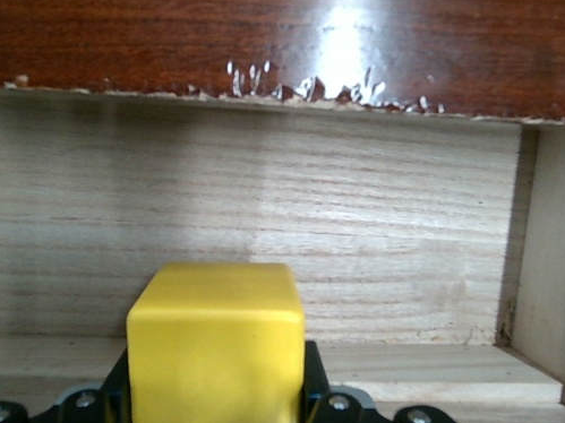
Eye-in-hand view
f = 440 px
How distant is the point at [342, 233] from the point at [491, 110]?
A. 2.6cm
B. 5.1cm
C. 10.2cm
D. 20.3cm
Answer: C. 10.2cm
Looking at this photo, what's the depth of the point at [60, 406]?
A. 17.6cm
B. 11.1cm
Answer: B. 11.1cm
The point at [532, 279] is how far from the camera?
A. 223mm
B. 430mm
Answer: A. 223mm
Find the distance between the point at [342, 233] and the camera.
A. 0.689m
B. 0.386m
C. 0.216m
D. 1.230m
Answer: C. 0.216m
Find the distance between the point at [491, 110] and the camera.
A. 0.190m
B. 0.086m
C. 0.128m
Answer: C. 0.128m
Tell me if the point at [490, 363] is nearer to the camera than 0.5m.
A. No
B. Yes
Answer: B. Yes
